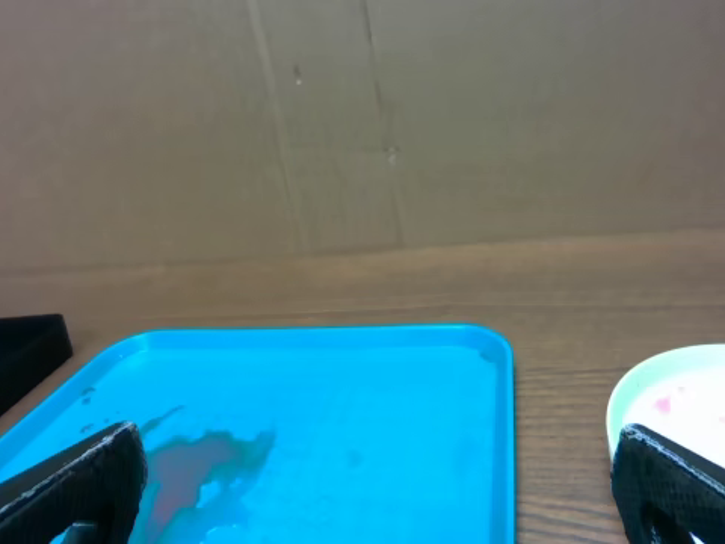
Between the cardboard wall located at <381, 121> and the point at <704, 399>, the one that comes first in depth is the point at <704, 399>.
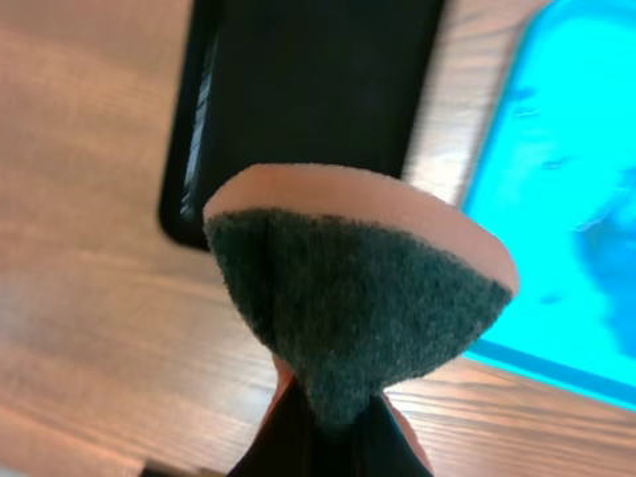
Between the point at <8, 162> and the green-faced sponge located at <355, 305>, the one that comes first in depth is the green-faced sponge located at <355, 305>.
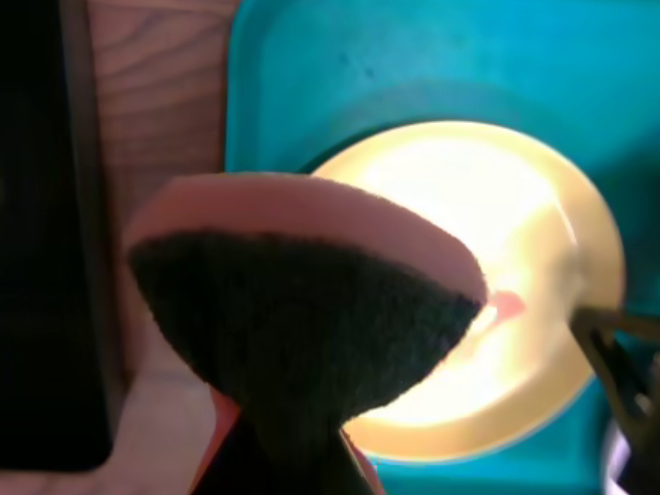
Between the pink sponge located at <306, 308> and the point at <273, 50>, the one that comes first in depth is the pink sponge located at <306, 308>.
